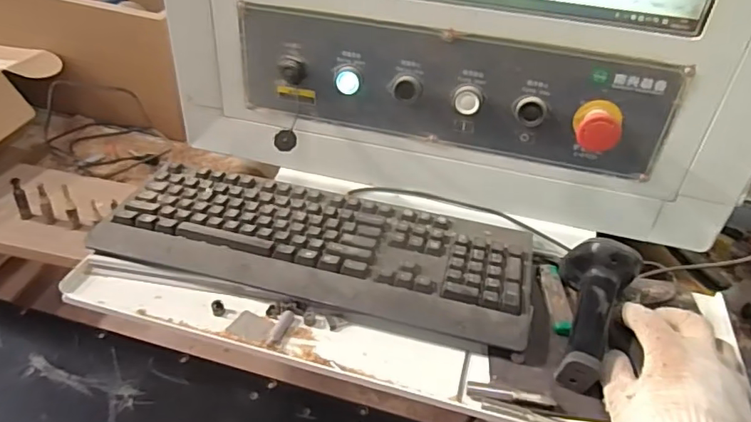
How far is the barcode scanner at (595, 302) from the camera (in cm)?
49.5
